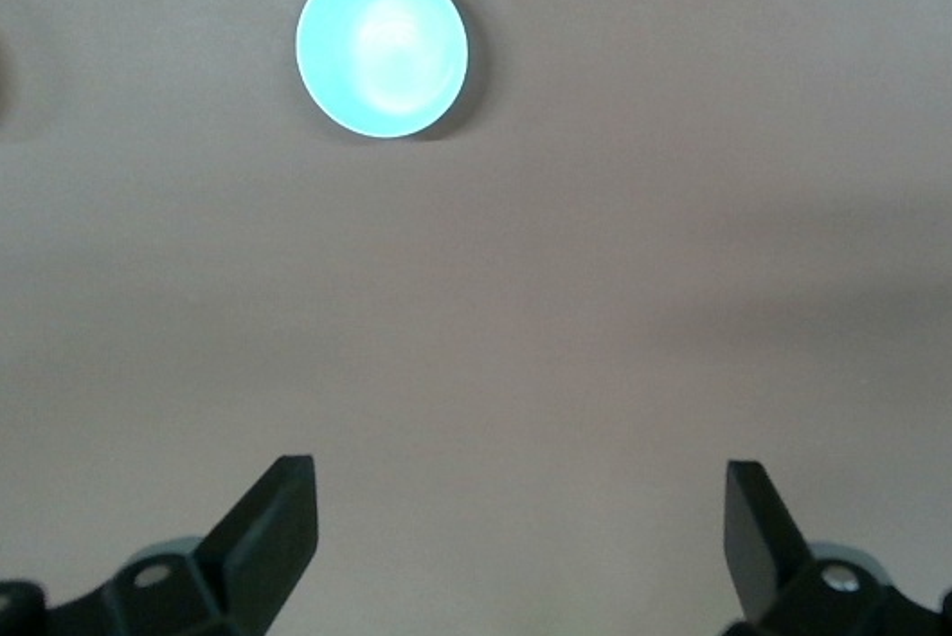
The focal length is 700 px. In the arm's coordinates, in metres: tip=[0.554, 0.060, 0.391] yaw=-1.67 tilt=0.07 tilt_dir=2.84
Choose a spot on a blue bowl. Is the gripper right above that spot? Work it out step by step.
Blue bowl: at (382, 49)
Spot straight below the gripper: (561, 206)
Offset right in the picture ≈ -0.132 m
Offset up in the picture ≈ 0.123 m
Picture right, in the arm's axes = (cos(yaw), sin(yaw)) = (cos(-1.67), sin(-1.67)) = (-0.099, -0.995)
Picture up, in the arm's axes = (-sin(yaw), cos(yaw)) = (0.995, -0.099)
Move = offset right · picture right + offset up · picture up = -0.132 · (-0.099, -0.995) + 0.123 · (0.995, -0.099) = (0.135, 0.119) m
Goal = tip + move = (0.554, 0.060) + (0.135, 0.119) = (0.689, 0.179) m
Distance to move = √(0.135² + 0.119²) = 0.180 m
Lined up (within 0.02 m)? 0.180 ≥ 0.02, so no
